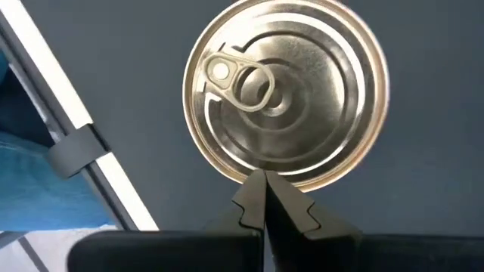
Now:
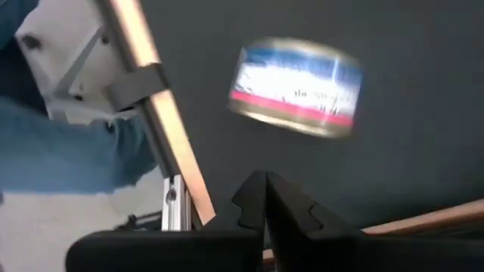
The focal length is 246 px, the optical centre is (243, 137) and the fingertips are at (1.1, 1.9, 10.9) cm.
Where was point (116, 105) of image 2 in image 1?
[64, 171]
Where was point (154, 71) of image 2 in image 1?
[91, 133]
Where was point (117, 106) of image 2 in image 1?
[65, 173]
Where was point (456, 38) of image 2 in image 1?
out of view
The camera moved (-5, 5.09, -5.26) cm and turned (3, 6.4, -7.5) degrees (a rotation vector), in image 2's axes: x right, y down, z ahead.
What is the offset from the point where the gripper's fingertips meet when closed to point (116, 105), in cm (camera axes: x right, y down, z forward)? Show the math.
In image 1: (64, 171)
Lens distortion: small
With the camera's turn undone = (64, 171) rotated by (-3, -6.4, 7.5) degrees = (12, 160)
Parallax in x = 12 - 116 = -104 px
Pixels from centre = 12 - 243 = -231 px
Depth = (focal length · move right - pixels from centre · move ahead) / parallax = (246 · (-5) - (-231) · (-5.26)) / (-104) = (-1230 - 1215.06) / (-104) = -2445.06 / (-104) = 23.5 cm
Right of the camera = (x - centre x) · depth / focal length = (116 - 243) · 23.5 / 246 = -12.1 cm
Down from the camera = (y - centre y) · depth / focal length = (105 - 137) · 23.5 / 246 = -3.1 cm
Offset = (right, down, depth) - fingertips = (-12.1, -3.1, 23.5) - (1.1, 1.9, 10.9) = (-13.2, -5.0, 12.6) cm
Between the fingers? no
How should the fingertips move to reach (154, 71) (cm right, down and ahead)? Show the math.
In image 1: (91, 133)
Lens distortion: small
With the camera's turn undone = (91, 133) rotated by (-3, -6.4, 7.5) degrees = (52, 123)
Parallax in x = 52 - 154 = -102 px
Pixels from centre = 52 - 243 = -191 px
Depth = (focal length · move right - pixels from centre · move ahead) / parallax = (246 · (-5) - (-191) · (-5.26)) / (-102) = (-1230 - 1004.66) / (-102) = -2234.66 / (-102) = 21.9 cm
Right of the camera = (x - centre x) · depth / focal length = (154 - 243) · 21.9 / 246 = -7.9 cm
Down from the camera = (y - centre y) · depth / focal length = (71 - 137) · 21.9 / 246 = -5.9 cm
Offset = (right, down, depth) - fingertips = (-7.9, -5.9, 21.9) - (1.1, 1.9, 10.9) = (-9.0, -7.8, 11.0) cm
Between the fingers? no
